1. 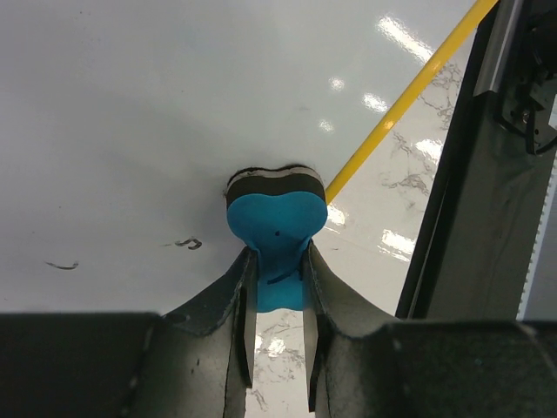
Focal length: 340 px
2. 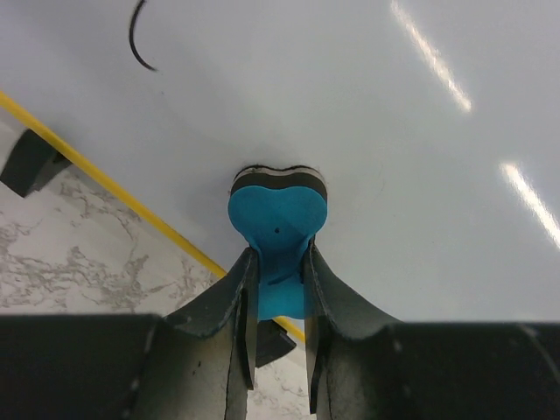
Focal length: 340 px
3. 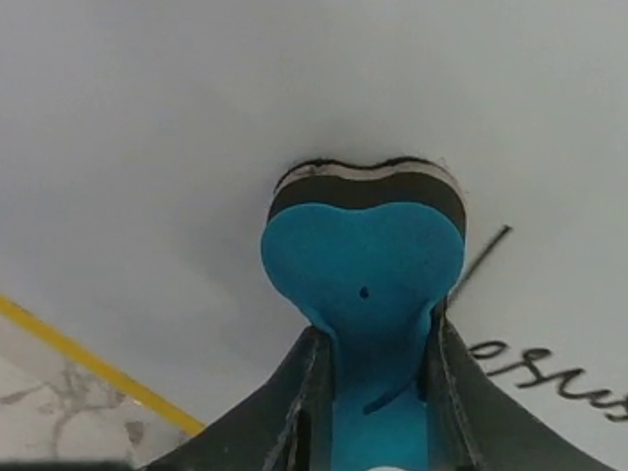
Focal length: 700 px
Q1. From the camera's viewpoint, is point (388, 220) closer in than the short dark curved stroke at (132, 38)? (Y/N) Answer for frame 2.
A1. N.

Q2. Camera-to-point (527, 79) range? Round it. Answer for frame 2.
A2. 5 in.

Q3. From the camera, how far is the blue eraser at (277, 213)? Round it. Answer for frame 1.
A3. 5 in.

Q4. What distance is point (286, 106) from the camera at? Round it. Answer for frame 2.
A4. 5 in.

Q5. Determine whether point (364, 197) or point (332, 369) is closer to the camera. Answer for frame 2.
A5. Point (332, 369).

